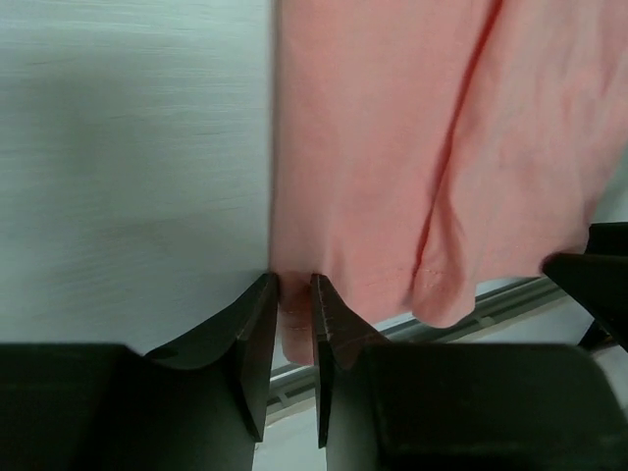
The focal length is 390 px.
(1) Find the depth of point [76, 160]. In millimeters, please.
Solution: 96mm
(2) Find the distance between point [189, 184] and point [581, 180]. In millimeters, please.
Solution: 203mm
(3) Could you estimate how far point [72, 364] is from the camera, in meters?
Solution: 0.033m
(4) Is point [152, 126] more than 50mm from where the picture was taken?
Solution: yes
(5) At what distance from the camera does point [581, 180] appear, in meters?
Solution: 0.203m
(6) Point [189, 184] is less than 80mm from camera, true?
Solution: no
